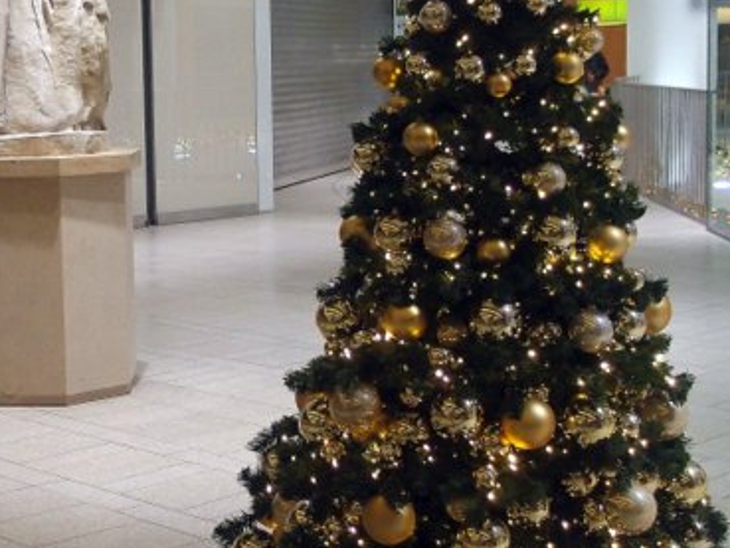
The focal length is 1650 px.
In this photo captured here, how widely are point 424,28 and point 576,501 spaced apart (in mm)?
1157

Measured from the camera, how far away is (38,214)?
7.12 metres

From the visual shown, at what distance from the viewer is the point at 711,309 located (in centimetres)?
996

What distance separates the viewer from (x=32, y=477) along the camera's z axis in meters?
6.10

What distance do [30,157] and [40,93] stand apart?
33 centimetres

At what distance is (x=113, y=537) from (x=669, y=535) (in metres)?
2.03

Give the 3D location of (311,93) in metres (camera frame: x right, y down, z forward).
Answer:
(-0.68, -2.30, 21.07)

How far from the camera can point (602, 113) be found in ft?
12.9

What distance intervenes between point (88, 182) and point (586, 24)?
12.4 ft

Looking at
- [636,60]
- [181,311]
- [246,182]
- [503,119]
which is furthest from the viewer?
[636,60]

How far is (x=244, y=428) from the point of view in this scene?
690 centimetres

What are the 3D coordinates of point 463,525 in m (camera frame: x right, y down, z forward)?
(0.22, 0.56, 3.70)

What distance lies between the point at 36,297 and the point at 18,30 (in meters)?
1.19

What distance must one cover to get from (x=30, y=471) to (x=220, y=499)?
2.86ft

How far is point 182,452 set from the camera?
6.48 meters

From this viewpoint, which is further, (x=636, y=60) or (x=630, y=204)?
(x=636, y=60)

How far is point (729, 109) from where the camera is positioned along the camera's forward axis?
13197 millimetres

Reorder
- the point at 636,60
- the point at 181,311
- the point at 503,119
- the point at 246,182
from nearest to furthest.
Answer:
the point at 503,119, the point at 181,311, the point at 246,182, the point at 636,60

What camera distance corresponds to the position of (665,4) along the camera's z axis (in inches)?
822

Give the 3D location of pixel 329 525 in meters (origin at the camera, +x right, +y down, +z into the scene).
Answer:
(-0.08, 0.59, 3.91)

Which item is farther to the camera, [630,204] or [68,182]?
[68,182]

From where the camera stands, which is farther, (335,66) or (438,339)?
(335,66)

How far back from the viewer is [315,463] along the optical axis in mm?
3935
